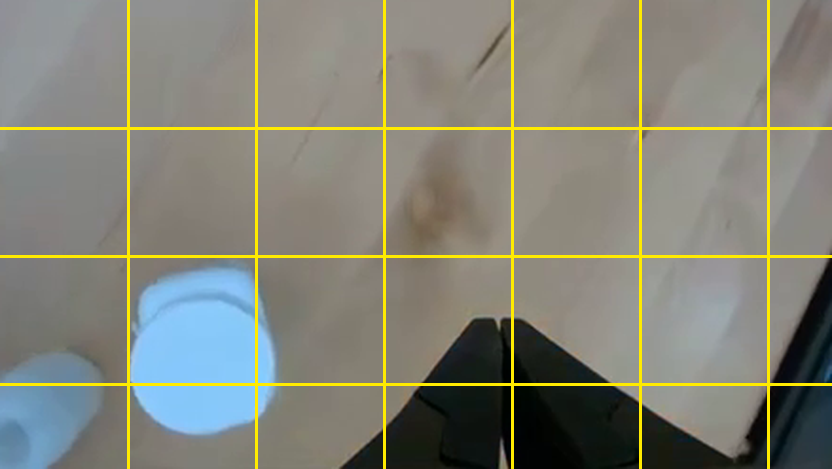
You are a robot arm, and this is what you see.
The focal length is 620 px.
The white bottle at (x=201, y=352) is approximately 39 millimeters in width.
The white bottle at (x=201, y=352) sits 174 millimeters from the camera.
